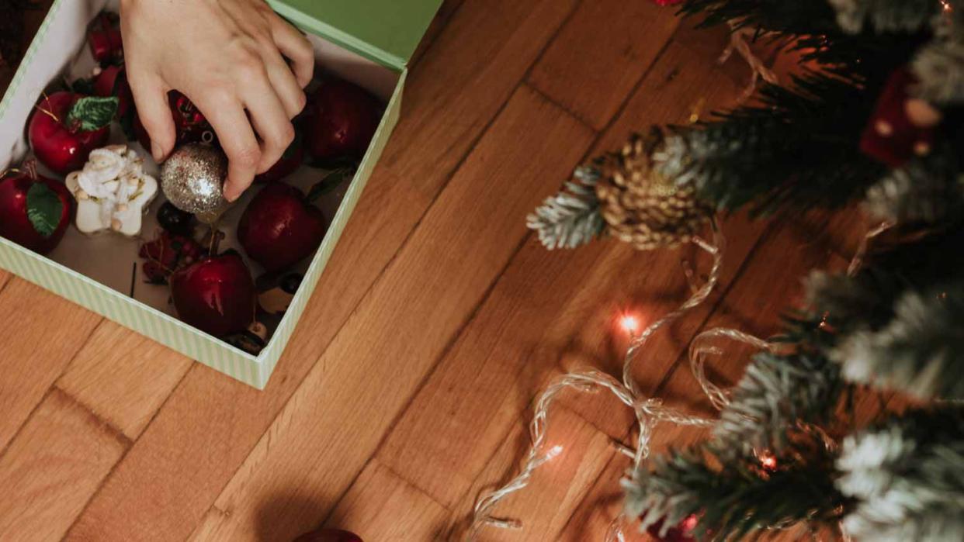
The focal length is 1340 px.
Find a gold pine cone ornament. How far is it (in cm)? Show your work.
Position in the image: (647, 198)
Edges: (612, 153), (682, 243)
Span in the image = sqrt((682 - 612)^2 + (243 - 153)^2) = 114 px
True span: about 5.8 cm
Distance from the camera = focal length * true span / span in the image = 1340 * 5.8 / 114 = 68.2 cm
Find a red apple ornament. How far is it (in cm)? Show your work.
Position in the image: (281, 227)
Edges: (247, 253), (310, 202)
Span in the image = sqrt((310 - 247)^2 + (253 - 202)^2) = 81 px
True span: about 5.2 cm
Distance from the camera = focal length * true span / span in the image = 1340 * 5.2 / 81 = 86.0 cm
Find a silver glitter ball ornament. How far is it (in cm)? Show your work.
Position in the image: (195, 178)
Edges: (190, 143), (200, 213)
Span in the image = sqrt((200 - 190)^2 + (213 - 143)^2) = 71 px
True span: about 4.4 cm
Distance from the camera = focal length * true span / span in the image = 1340 * 4.4 / 71 = 83.0 cm
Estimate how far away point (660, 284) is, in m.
0.937
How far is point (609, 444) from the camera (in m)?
0.910
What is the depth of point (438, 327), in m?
0.915
